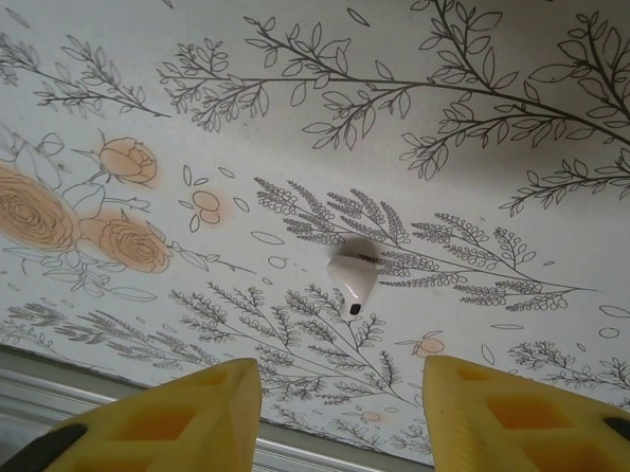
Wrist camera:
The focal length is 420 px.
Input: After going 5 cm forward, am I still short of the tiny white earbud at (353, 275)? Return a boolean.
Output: false
